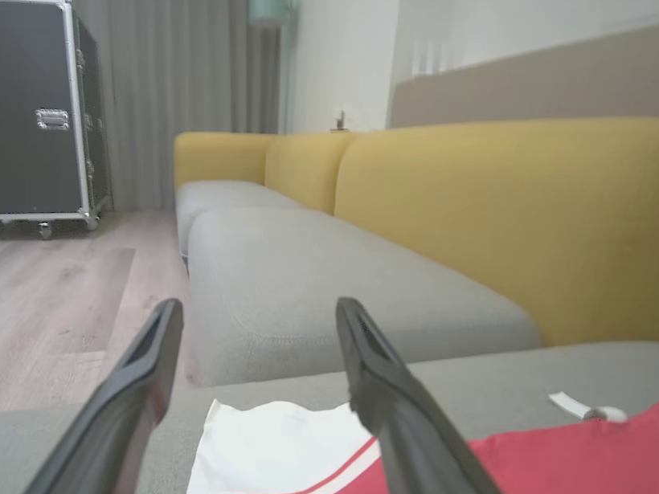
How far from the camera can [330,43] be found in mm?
2487

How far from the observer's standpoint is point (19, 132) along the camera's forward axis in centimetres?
190.3

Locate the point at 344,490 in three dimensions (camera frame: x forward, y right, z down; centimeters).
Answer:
(23.6, 1.0, 15.1)

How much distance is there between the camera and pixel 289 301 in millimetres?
635

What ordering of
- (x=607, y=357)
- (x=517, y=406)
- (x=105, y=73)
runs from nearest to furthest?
(x=517, y=406) < (x=607, y=357) < (x=105, y=73)

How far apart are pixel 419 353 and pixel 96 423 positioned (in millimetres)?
603

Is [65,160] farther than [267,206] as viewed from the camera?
Yes

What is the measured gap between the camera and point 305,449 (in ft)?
0.92

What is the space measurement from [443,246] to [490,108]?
1.913 ft

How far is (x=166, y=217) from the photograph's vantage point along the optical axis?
3005 millimetres

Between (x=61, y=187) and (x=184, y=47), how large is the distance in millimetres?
1722

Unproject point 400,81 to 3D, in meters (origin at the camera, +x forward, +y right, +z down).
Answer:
(1.898, 0.305, -0.737)

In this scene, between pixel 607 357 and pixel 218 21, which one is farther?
pixel 218 21

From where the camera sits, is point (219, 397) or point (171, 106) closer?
point (219, 397)

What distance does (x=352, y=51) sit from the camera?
222.1 centimetres

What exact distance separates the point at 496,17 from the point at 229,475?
191.5 cm

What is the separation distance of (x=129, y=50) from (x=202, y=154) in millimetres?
1267

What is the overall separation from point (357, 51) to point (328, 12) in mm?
578

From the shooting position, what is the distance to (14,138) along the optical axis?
1.90 m

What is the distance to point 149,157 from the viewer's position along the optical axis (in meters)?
3.20

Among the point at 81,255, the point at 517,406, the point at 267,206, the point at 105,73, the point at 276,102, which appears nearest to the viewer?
the point at 517,406

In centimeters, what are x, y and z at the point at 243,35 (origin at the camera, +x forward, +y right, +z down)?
(333.2, -71.9, -176.9)

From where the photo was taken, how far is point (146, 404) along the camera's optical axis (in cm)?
7.1
